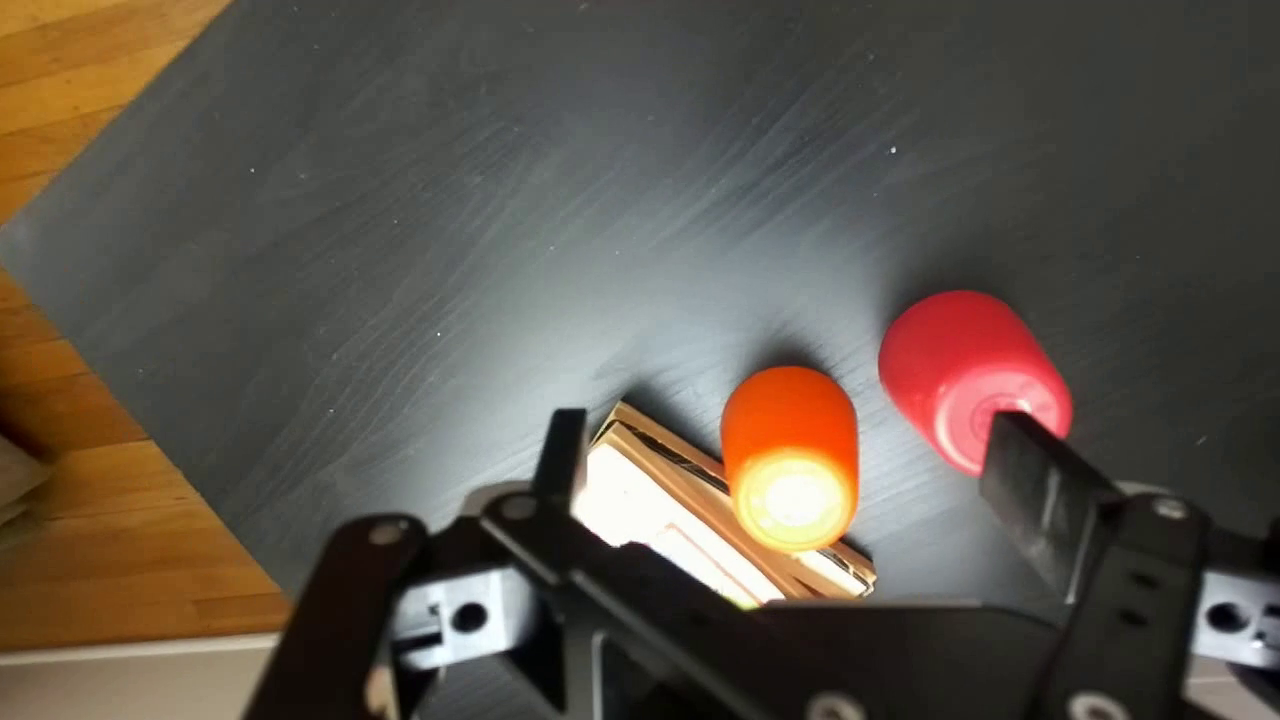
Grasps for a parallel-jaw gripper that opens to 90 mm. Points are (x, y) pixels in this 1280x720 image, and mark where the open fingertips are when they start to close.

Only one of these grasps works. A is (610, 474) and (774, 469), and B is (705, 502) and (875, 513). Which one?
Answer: B

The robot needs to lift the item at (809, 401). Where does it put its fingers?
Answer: [[707, 470], [879, 457]]

